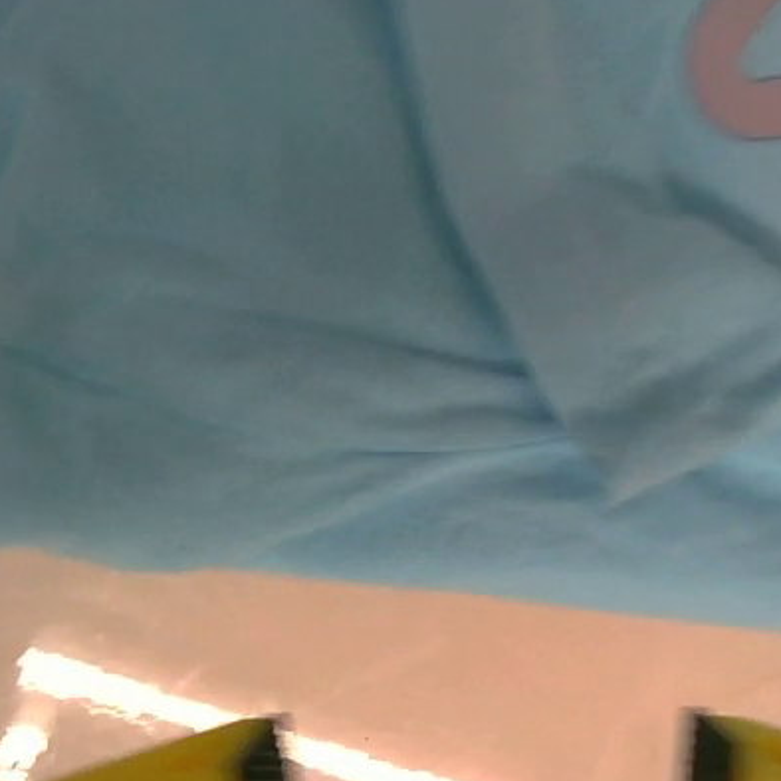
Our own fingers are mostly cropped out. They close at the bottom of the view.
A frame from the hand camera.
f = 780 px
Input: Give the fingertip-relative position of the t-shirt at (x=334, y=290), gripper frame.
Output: left 0.027 m, up 0.040 m and forward 0.071 m
